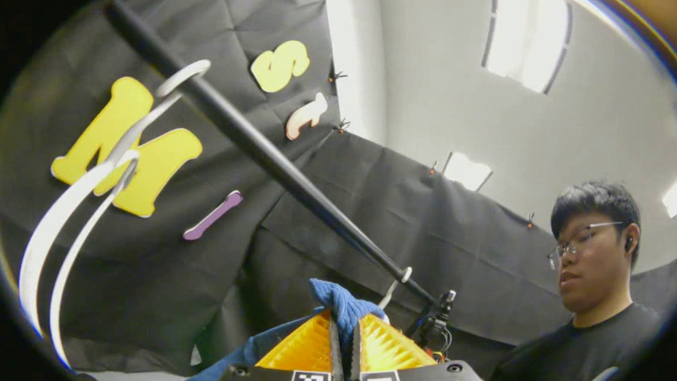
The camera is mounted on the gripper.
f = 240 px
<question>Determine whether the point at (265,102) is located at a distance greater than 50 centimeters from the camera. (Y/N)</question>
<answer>Y</answer>
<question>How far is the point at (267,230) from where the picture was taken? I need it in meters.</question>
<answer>0.975 meters</answer>
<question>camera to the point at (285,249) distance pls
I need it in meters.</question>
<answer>0.929 meters</answer>
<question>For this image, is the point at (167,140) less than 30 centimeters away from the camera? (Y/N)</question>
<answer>N</answer>
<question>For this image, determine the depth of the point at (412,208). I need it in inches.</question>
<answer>37.3 inches</answer>
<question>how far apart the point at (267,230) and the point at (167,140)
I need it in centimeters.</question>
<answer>65.0 centimeters</answer>
